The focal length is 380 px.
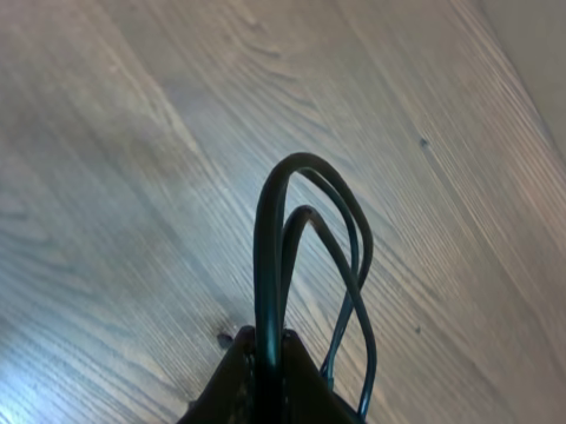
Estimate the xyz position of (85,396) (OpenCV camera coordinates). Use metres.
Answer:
(-0.182, 0.170, 0.345)

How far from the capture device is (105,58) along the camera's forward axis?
345 mm

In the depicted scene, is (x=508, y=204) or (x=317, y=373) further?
(x=508, y=204)

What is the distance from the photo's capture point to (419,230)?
0.45 m

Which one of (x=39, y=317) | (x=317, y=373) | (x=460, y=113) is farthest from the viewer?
(x=460, y=113)

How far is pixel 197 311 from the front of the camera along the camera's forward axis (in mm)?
374

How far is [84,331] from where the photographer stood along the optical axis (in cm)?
34.4

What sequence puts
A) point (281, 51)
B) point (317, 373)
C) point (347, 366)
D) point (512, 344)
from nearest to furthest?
point (317, 373) → point (281, 51) → point (347, 366) → point (512, 344)

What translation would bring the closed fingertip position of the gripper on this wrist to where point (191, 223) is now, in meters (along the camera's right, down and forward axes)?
(-0.085, -0.023, 0.275)

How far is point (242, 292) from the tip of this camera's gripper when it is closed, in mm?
297

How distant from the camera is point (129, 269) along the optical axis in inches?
13.93

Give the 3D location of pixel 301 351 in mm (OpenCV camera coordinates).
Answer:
(4, 29, 79)

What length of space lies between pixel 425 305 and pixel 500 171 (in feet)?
0.63

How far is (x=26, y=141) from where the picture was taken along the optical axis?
32.7 centimetres

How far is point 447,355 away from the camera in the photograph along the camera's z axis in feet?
1.51

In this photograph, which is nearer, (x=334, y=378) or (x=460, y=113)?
(x=334, y=378)

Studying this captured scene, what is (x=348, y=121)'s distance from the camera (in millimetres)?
417

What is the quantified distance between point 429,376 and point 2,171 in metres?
0.49

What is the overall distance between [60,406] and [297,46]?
1.365ft

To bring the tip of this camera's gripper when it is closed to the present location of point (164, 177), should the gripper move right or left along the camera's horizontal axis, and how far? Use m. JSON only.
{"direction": "left", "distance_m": 0.109}

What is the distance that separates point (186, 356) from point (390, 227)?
256 millimetres

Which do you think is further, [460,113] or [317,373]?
[460,113]

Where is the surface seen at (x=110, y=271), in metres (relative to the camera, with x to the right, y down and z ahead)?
(-0.160, 0.055, 0.349)

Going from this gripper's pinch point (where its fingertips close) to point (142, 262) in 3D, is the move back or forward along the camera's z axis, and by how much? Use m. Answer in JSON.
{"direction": "forward", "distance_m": 0.262}

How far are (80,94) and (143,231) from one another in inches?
5.34

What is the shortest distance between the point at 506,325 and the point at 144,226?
0.45m

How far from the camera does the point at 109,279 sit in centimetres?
34.9
